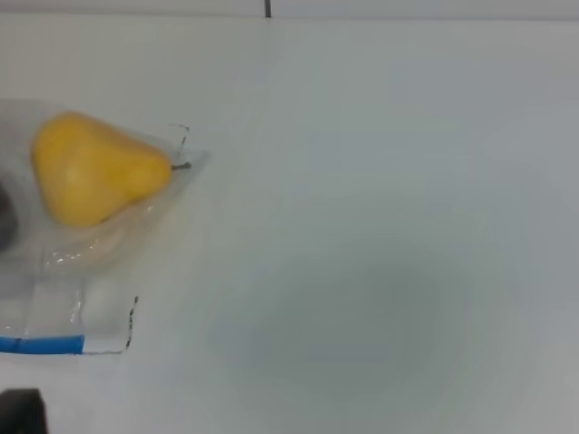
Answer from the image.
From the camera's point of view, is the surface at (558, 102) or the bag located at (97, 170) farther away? surface at (558, 102)
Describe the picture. A clear plastic bag holding a yellow pear-shaped fruit lies at the left of a mostly empty white surface, with a dark object partly in view at the left edge.
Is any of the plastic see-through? Yes, it's clear.
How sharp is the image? It's somewhat soft and slightly blurry, but the main things are still easy to make out.
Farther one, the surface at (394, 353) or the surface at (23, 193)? surface at (23, 193)
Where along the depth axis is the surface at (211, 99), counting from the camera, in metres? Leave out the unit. 0.63
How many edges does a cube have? A cube has twelve edges.
